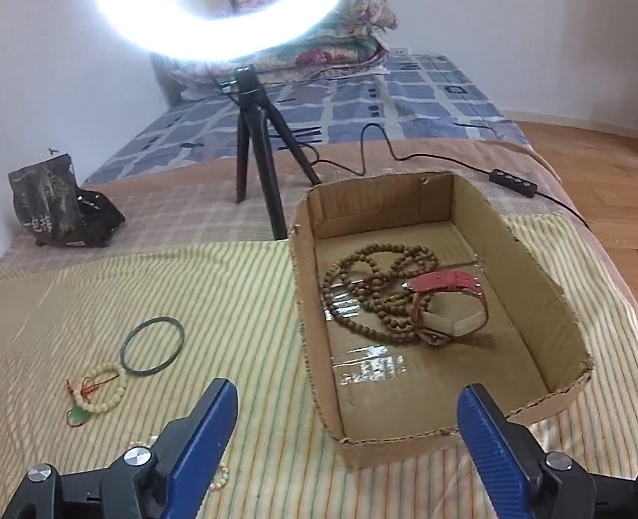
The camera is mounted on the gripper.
front-most of the cardboard box at [549, 289], pixel [248, 229]:
cardboard box at [549, 289]
the red watch at [451, 304] camera distance (cm):
30
closer to viewer pixel [42, 328] vs pixel [486, 30]:
pixel [42, 328]
depth at pixel [498, 83] (cm):
141
